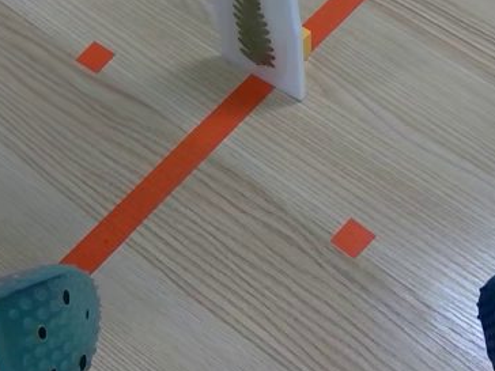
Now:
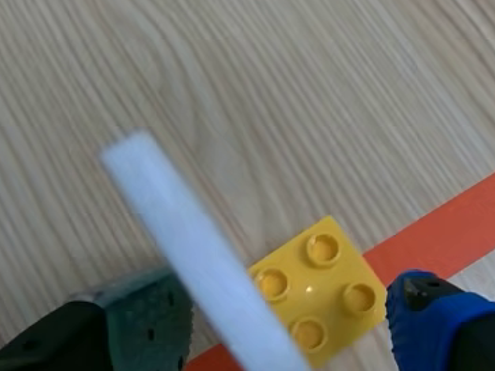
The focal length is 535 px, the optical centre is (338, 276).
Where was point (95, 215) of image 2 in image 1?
[172, 54]
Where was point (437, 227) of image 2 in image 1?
[319, 18]
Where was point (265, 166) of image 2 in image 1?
hidden
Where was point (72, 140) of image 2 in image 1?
[149, 31]
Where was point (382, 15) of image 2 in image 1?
out of view
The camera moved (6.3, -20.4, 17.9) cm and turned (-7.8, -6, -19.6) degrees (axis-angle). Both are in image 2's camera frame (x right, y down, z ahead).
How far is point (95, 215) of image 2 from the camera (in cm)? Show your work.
Same point in image 1: (172, 54)
Lens distortion: small
Without the rotation = (172, 54) rotated by (7.8, 6, 19.6) degrees = (321, -67)
Disparity in y = -67 - 215 = -282 px
Pixels from centre = -67 - 276 = -343 px
Depth = (focal length * move down - pixels from centre * move ahead) / disparity = (535 * (-20.4) - (-343) * 17.9) / (-282) = (-10914 - (-6139.7)) / (-282) = -4774.3 / (-282) = 16.9 cm
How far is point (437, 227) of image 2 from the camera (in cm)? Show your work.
Same point in image 1: (319, 18)
Lens distortion: small
Without the rotation = (319, 18) rotated by (7.8, 6, 19.6) degrees = (484, -61)
Disparity in y = -61 - 227 = -288 px
Pixels from centre = -61 - 276 = -337 px
Depth = (focal length * move down - pixels from centre * move ahead) / disparity = (535 * (-20.4) - (-337) * 17.9) / (-288) = (-10914 - (-6032.3)) / (-288) = -4881.7 / (-288) = 17.0 cm
